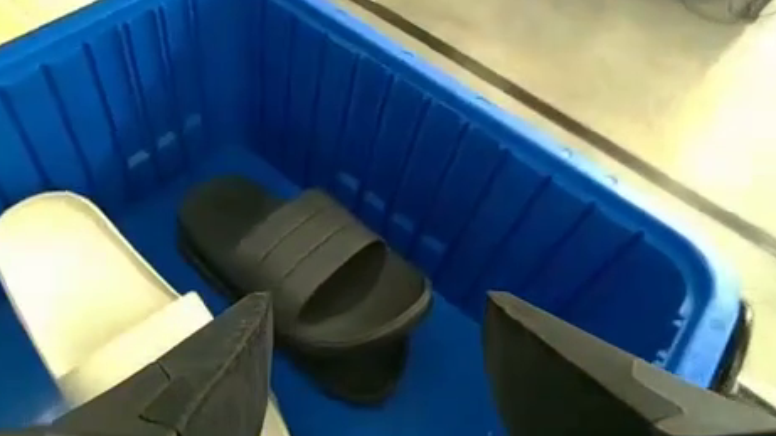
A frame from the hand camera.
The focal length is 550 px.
Seen from the wrist camera, the grey slide seen at 95,295 is offset from the fingertips by 16.5 centimeters to the left.
Only counting the approach direction, the grey slide seen at 95,295 is forward of the fingertip plane by 21.5 centimeters.
